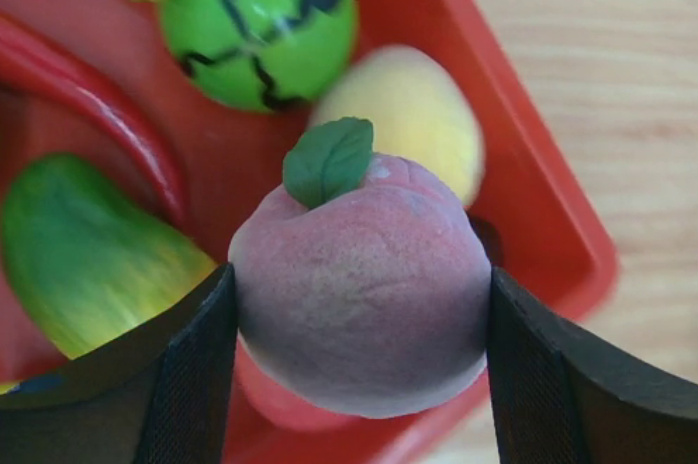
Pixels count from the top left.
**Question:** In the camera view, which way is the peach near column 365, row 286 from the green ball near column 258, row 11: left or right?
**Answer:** right

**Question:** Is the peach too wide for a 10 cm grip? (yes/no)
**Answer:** No.

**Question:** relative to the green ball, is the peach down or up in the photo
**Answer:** down

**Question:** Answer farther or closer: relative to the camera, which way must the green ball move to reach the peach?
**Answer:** closer

